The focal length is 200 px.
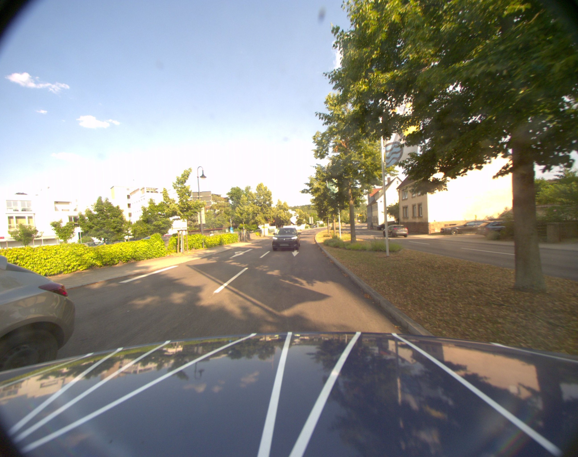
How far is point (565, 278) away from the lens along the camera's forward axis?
5703 mm

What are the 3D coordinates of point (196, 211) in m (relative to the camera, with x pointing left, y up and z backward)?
(6.14, 1.24, -13.29)

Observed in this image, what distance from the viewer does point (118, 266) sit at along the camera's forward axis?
9613 millimetres

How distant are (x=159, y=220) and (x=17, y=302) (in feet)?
82.3

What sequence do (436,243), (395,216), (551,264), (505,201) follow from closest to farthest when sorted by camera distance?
(551,264) → (436,243) → (505,201) → (395,216)

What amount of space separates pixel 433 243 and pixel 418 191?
13.7 m

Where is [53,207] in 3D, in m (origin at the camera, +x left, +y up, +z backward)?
(54.39, 5.25, -46.69)

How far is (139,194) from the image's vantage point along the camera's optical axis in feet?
237

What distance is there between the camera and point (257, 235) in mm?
33640

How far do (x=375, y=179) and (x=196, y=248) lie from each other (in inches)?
574

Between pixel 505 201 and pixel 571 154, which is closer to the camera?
pixel 571 154

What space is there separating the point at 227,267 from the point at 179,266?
2573 mm

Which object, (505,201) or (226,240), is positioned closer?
(226,240)

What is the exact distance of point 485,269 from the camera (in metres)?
6.38

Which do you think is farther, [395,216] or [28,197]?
[28,197]

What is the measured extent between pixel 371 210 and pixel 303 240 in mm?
40433

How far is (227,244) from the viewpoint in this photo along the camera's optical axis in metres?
21.4

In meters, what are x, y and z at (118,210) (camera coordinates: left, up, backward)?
(21.86, 2.63, -25.80)

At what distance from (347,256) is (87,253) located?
37.7 feet

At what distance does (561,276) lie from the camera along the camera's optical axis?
589 cm

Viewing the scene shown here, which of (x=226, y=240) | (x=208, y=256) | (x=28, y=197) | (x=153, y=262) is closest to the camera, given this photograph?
(x=153, y=262)

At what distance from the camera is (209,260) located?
11.7 metres

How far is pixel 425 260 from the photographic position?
27.5 feet
